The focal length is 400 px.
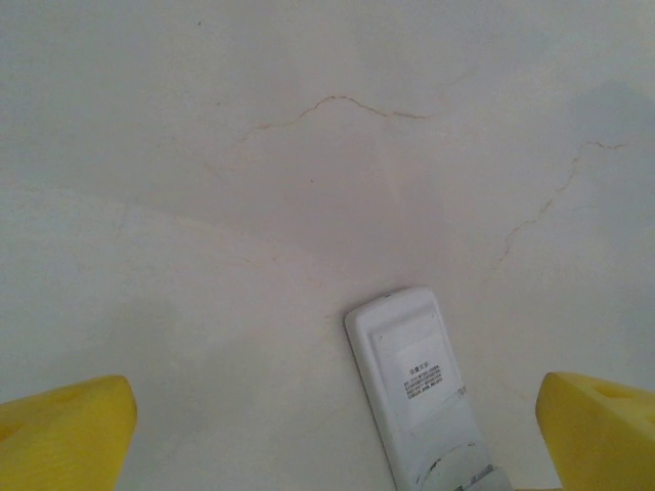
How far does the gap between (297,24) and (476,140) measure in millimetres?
143

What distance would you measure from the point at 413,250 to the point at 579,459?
0.17 metres

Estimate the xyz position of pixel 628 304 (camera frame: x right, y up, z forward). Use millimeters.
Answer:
(246, -49, 326)

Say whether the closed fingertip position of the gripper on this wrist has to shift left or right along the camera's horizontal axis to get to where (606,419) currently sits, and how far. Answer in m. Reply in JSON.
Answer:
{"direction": "right", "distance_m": 0.048}

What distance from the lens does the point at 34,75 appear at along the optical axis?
6.92 inches

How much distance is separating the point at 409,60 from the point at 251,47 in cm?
10.9

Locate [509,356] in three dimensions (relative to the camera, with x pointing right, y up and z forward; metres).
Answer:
(0.119, -0.073, 0.263)

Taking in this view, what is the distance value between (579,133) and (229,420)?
1.136 feet

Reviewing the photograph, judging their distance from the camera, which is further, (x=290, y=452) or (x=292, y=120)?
(x=292, y=120)

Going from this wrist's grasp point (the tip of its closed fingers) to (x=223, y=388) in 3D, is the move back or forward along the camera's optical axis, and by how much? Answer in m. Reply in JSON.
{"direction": "forward", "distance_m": 0.094}

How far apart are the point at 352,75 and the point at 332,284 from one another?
0.13 metres

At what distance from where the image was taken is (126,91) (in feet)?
0.62

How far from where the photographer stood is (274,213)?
21.2 cm

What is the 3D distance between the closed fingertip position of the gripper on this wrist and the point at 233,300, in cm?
11.3

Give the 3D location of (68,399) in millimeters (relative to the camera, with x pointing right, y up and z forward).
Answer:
(-51, -31, 79)

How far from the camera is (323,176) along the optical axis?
0.746ft

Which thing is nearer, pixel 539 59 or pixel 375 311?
pixel 375 311

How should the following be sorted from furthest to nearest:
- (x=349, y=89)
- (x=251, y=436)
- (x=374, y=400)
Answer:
(x=349, y=89) → (x=374, y=400) → (x=251, y=436)

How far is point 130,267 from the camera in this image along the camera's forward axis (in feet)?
0.59

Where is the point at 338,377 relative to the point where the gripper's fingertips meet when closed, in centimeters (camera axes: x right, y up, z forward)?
(0.4, -3.5, 11.8)

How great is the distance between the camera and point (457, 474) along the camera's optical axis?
8.31 inches

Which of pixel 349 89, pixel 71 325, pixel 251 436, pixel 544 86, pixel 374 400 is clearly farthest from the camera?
pixel 544 86

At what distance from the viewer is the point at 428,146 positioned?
263mm

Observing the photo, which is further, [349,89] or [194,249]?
[349,89]

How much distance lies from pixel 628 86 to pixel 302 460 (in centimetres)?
43.8

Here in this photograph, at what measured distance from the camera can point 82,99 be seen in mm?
182

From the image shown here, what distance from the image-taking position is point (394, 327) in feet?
0.70
